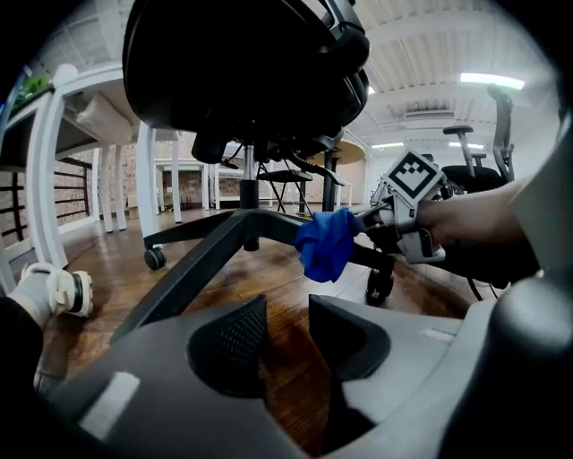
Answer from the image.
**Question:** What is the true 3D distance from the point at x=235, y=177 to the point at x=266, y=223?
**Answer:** Roughly 257.0 cm.

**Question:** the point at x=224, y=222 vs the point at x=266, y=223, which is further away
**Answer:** The point at x=266, y=223, it's more distant.

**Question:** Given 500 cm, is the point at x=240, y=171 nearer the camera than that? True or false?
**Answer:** True

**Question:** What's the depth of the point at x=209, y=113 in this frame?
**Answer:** I'd estimate 21.8 cm.

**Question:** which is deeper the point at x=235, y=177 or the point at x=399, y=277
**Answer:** The point at x=235, y=177.

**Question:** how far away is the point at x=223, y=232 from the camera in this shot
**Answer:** About 21.5 cm from the camera.

